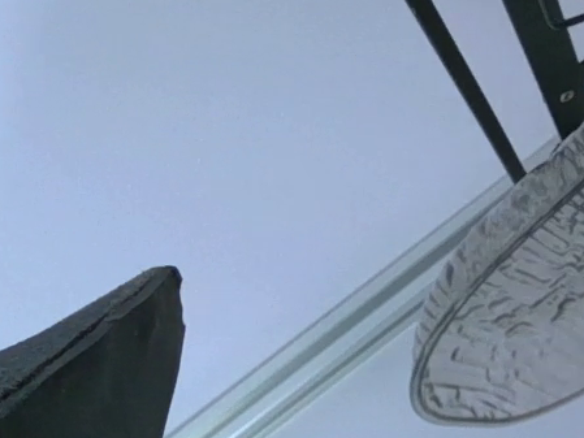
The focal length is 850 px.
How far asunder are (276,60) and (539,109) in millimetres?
200

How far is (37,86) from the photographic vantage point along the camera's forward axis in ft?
1.083

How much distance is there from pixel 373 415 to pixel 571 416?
0.126m

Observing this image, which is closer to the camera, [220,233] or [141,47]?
[141,47]

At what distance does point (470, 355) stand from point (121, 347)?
0.346 ft

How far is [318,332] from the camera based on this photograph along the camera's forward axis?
0.552 meters

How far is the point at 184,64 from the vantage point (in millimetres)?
352

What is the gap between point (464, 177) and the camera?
0.516 m

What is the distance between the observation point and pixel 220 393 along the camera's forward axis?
566mm

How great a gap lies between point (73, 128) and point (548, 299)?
0.223m

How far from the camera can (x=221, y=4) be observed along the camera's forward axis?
0.338 m

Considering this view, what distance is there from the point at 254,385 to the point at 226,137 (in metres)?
0.221

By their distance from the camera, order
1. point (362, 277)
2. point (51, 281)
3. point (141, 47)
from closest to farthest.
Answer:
point (141, 47) < point (51, 281) < point (362, 277)

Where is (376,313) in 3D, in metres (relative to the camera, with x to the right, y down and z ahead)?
(0.056, 0.061, 0.546)

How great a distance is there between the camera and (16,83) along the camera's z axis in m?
0.326

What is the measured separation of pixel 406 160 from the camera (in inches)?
18.58

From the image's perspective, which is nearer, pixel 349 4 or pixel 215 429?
pixel 349 4

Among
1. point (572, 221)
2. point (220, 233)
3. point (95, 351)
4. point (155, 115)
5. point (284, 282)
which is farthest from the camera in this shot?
point (284, 282)

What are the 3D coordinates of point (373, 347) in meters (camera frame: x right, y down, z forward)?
(0.055, 0.084, 0.555)

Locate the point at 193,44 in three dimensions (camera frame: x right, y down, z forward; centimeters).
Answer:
(-3.9, -7.1, 34.7)

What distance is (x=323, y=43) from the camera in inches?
14.87

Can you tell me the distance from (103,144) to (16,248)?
0.064 m

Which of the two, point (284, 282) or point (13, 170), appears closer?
point (13, 170)
